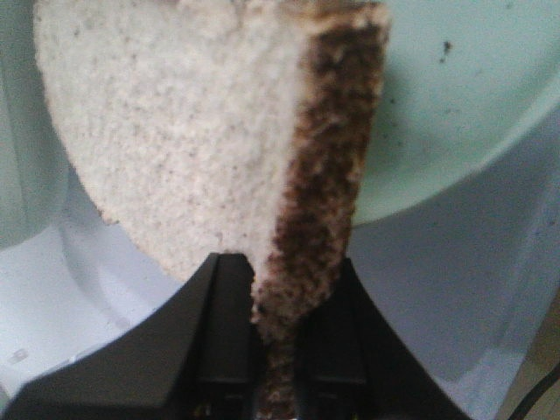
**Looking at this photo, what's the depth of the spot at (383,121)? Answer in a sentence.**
From where the picture was taken, the spot at (383,121) is about 11.3 centimeters away.

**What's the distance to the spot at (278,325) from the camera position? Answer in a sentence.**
The spot at (278,325) appears at a camera distance of 8.6 centimeters.

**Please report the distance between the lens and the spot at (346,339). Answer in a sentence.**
The camera sees the spot at (346,339) at a depth of 8.1 centimeters.

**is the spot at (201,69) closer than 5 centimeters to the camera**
no

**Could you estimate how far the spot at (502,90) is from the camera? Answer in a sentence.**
Along the camera's viewing axis, the spot at (502,90) is 9.3 centimeters out.

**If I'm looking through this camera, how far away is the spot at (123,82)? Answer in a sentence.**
Looking through the camera, the spot at (123,82) is about 12.6 centimeters away.

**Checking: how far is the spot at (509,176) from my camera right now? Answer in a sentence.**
By my estimate, the spot at (509,176) is 10.2 centimeters from the camera.

